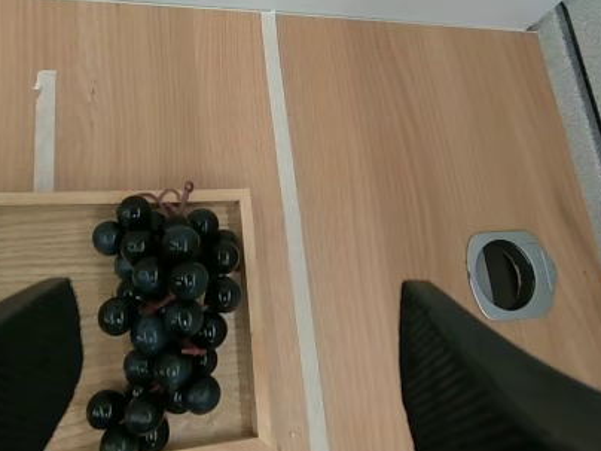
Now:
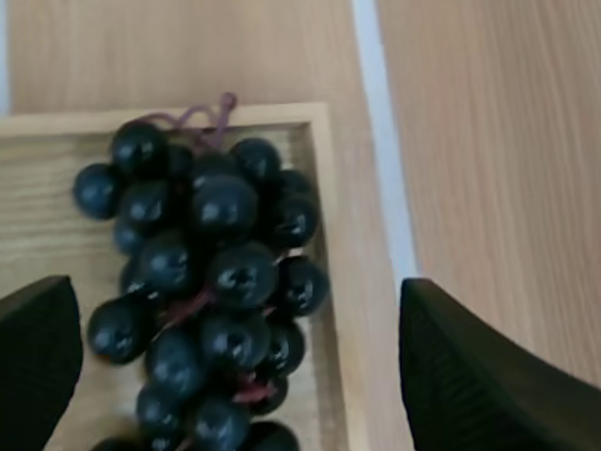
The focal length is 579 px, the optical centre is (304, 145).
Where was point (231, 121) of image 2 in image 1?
[189, 198]
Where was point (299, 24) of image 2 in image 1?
[238, 140]
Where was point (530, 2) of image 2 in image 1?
[395, 126]
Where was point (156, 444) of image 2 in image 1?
[135, 392]
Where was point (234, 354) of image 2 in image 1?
[182, 325]
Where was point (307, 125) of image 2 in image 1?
[237, 202]
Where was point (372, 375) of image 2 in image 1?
[277, 369]
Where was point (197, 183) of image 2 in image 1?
[166, 231]
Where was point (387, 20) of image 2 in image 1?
[296, 137]
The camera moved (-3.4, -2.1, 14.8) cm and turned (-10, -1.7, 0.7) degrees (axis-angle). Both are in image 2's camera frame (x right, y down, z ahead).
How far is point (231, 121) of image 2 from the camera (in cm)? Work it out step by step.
In image 1: (189, 198)
Lens distortion: small
Without the rotation = (189, 198) rotated by (10, 1.7, -0.7) degrees = (207, 98)
Parallax in x = 207 - 231 = -24 px
Pixels from centre = 207 - 304 = -97 px
Depth = (focal length * move right - pixels from centre * move ahead) / parallax = (579 * (-3.4) - (-97) * 14.8) / (-24) = (-1968.6 - (-1435.6)) / (-24) = -533 / (-24) = 22.2 cm
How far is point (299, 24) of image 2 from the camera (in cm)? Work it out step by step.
In image 1: (238, 140)
Lens distortion: small
Without the rotation = (238, 140) rotated by (10, 1.7, -0.7) degrees = (254, 39)
Parallax in x = 254 - 299 = -45 px
Pixels from centre = 254 - 304 = -50 px
Depth = (focal length * move right - pixels from centre * move ahead) / parallax = (579 * (-3.4) - (-50) * 14.8) / (-45) = (-1968.6 - (-740)) / (-45) = -1228.6 / (-45) = 27.3 cm
